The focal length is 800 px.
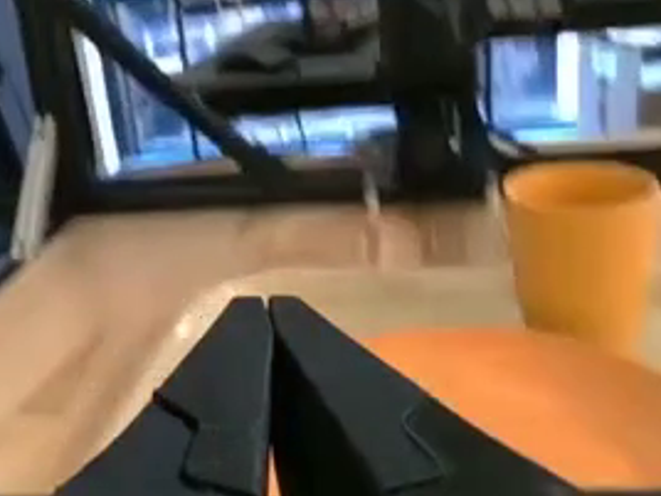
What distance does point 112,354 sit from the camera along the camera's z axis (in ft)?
1.785

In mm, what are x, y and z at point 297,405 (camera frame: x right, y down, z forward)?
(-4, 17, 86)

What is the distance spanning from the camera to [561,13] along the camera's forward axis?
1.940 feet

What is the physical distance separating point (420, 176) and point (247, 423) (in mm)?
714

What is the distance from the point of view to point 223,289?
24.31 inches

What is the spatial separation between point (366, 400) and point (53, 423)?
1.442ft

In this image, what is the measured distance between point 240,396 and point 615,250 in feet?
1.336

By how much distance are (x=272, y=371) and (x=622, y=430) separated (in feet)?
1.217

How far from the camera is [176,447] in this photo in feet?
0.211

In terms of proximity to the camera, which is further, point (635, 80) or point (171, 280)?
point (635, 80)

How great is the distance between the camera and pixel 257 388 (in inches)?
3.04

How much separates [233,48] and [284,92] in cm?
16.9

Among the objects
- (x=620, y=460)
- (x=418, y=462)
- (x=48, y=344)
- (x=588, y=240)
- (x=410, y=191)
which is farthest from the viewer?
(x=410, y=191)

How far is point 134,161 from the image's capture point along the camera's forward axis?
0.902 metres

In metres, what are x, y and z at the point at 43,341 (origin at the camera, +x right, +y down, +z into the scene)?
(-0.211, 0.070, 0.569)

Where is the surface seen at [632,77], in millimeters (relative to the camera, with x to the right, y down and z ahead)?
(1069, -618, 3055)

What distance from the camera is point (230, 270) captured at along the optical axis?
0.665m

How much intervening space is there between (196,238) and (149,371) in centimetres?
23.7

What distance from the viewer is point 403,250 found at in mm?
678

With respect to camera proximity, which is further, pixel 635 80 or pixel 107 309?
pixel 635 80

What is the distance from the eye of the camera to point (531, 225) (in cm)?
46.5

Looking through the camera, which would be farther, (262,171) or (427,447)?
(262,171)

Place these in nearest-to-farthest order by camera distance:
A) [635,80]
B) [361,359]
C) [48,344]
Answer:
[361,359] → [48,344] → [635,80]
